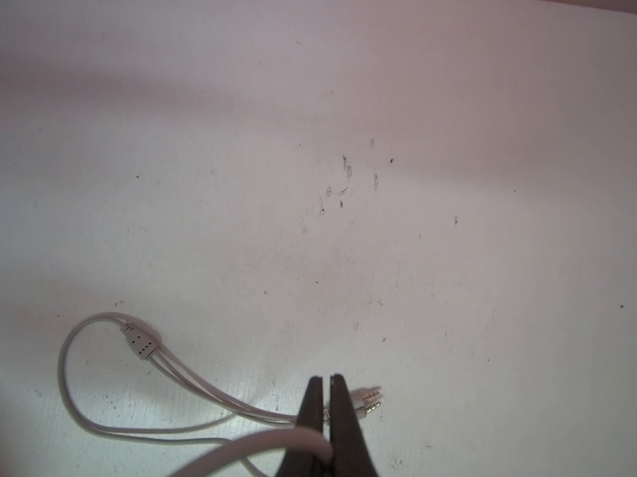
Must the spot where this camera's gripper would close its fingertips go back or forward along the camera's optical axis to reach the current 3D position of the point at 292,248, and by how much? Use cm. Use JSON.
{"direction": "forward", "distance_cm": 13.7}

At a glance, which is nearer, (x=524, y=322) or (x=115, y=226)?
(x=524, y=322)

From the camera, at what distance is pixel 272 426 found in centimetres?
23.4

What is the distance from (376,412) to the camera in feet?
0.741

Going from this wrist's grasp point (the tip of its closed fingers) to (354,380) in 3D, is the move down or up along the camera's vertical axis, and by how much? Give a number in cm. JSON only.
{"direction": "down", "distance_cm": 6.3}

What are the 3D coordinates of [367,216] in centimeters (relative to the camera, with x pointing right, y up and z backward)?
(4.1, 1.7, -22.7)

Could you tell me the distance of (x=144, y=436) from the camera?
0.241 m

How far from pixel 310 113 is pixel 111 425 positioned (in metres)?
0.311

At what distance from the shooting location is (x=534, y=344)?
21.7cm

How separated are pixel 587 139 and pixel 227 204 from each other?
0.307 m

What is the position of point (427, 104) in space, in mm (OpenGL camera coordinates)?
(92, 107, -223)

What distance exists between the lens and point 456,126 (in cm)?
22.2

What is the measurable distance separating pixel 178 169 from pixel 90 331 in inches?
6.13

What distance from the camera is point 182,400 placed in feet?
0.782

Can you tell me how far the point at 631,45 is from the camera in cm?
21.2

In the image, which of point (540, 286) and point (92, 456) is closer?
point (540, 286)

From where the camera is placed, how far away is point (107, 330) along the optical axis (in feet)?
0.797

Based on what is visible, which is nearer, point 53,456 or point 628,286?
point 628,286

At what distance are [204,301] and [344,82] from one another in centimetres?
21.5

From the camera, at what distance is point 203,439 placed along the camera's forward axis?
0.237 metres

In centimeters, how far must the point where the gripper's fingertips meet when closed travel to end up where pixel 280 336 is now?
14.5

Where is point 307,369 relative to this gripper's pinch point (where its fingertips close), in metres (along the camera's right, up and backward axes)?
(-0.011, -0.055, -0.136)

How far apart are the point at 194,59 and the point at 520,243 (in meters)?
0.315

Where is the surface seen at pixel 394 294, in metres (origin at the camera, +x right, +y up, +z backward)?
(0.064, -0.045, -0.225)

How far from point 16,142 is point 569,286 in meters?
0.495
